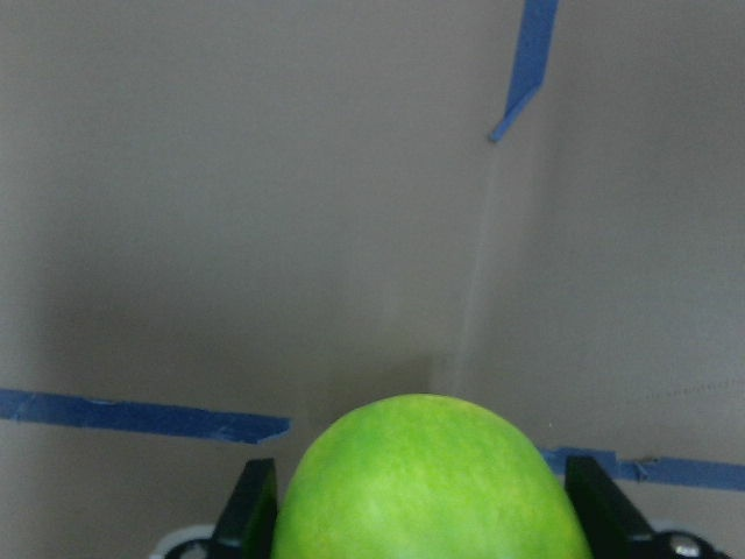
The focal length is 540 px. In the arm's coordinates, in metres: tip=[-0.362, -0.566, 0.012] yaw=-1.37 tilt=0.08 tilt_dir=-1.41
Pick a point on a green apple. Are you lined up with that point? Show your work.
Green apple: at (417, 476)
Spot straight below the gripper: (417, 475)
Gap right in the picture: about -0.003 m
Gap up in the picture: about 0.011 m
Picture right, in the arm's axes = (cos(yaw), sin(yaw)) = (cos(-1.37), sin(-1.37)) = (0.199, -0.980)
Picture up, in the arm's axes = (-sin(yaw), cos(yaw)) = (0.980, 0.199)
Move = gap right * picture right + gap up * picture up = -0.003 * (0.199, -0.980) + 0.011 * (0.980, 0.199) = (0.010, 0.005) m
Goal = tip + move = (-0.362, -0.566) + (0.010, 0.005) = (-0.352, -0.561) m
Length of the move = sqrt(0.010^2 + 0.005^2) = 0.011 m
Lined up (within 0.02 m)? 0.011 < 0.02, so yes
